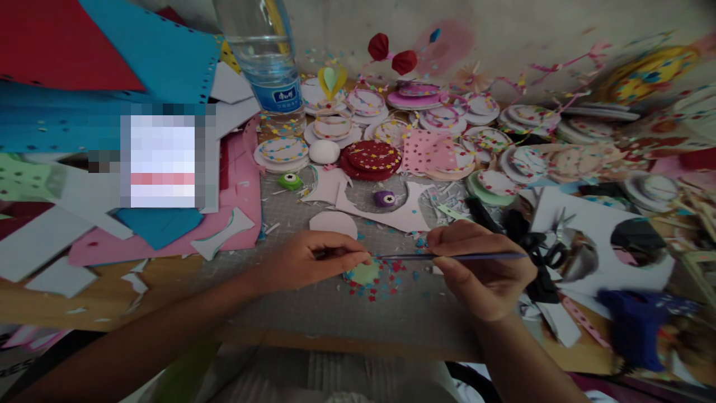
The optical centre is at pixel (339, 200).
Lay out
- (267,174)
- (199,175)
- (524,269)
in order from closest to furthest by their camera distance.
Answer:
(524,269) < (199,175) < (267,174)

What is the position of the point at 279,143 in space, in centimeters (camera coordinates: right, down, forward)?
(-9.3, -11.7, 27.3)

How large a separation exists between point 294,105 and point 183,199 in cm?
21.8

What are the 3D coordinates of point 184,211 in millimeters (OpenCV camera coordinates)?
(-206, 18, 235)

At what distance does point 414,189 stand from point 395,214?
0.212ft

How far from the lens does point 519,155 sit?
28.7 cm

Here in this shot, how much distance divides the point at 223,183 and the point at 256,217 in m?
0.09

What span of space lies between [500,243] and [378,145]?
224 millimetres

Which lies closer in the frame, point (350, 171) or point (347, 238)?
point (347, 238)

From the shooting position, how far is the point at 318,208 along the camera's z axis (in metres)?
0.26

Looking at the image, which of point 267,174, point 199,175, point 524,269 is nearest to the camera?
point 524,269

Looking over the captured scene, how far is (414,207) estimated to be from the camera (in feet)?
0.89

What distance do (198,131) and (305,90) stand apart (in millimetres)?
189

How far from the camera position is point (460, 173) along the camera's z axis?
0.28 metres

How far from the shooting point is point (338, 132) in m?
0.28

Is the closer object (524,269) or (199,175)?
(524,269)

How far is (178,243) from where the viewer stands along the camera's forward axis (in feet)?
0.76

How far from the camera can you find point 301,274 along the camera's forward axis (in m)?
0.16

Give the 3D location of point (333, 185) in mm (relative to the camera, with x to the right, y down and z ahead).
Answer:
(-10, -32, 271)

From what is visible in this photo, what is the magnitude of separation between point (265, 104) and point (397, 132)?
0.673 feet

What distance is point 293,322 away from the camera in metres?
0.21

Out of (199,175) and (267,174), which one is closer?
(199,175)

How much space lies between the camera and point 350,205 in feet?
0.85
